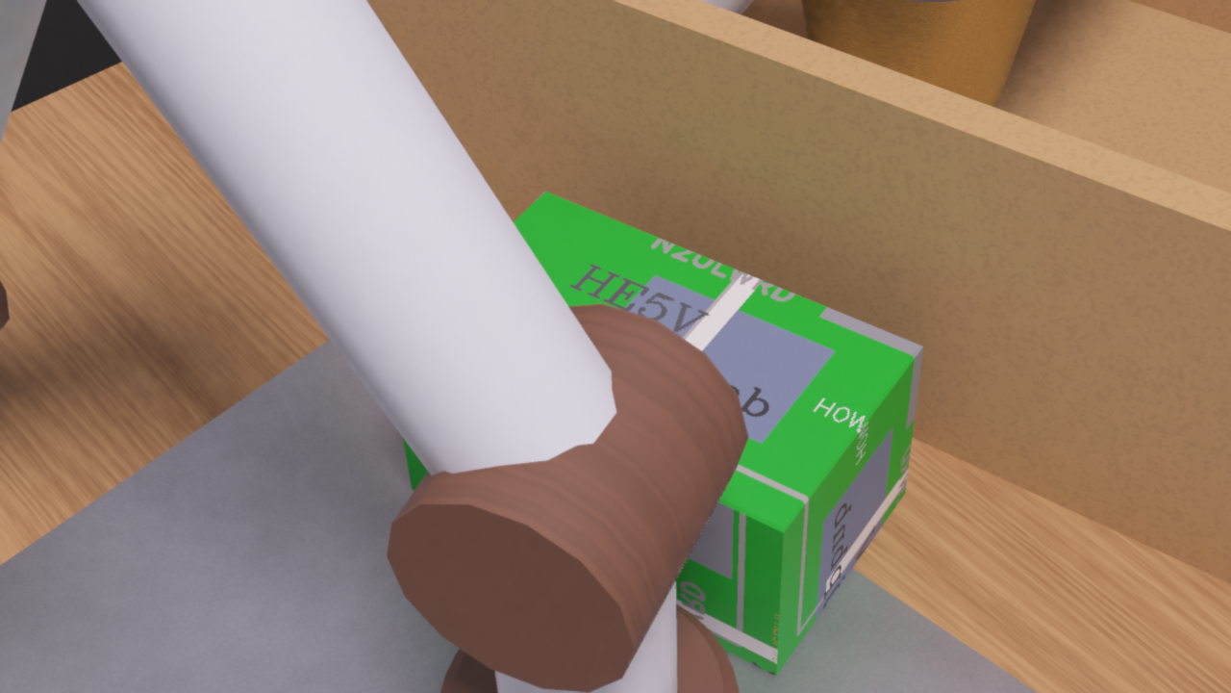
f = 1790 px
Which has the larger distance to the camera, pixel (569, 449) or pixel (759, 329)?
Pixel (759, 329).
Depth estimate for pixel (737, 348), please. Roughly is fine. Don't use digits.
Nineteen inches.
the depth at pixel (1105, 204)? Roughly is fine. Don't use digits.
Eighteen inches.
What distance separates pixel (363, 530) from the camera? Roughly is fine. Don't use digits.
Twenty-one inches.
